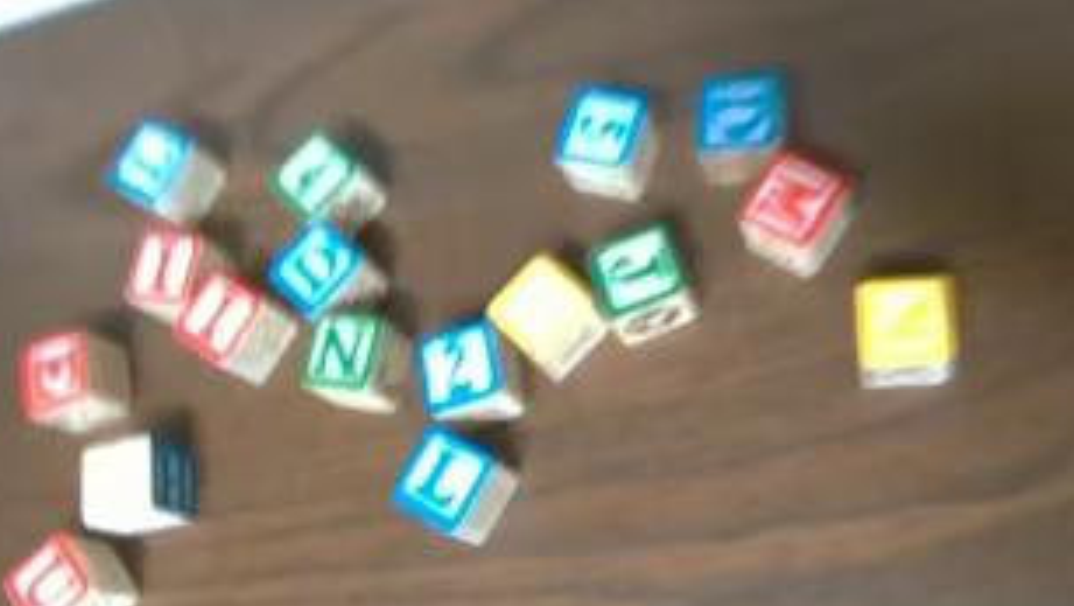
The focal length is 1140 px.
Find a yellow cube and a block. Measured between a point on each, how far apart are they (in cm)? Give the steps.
Yellow cube: pixel (907, 306), depth ~ 39.4 cm
Block: pixel (543, 313), depth ~ 42.3 cm
Offset across the image ~ 12.8 cm
Depth offset = 42.3 - 39.4 = 2.9 cm
Straight-line distance = sqrt(offset across the image**2 + depth offset**2) = sqrt(12.8**2 + 2.9**2) = 13.1 cm
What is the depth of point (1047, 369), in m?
0.408
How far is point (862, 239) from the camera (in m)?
0.437
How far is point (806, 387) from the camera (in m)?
0.424
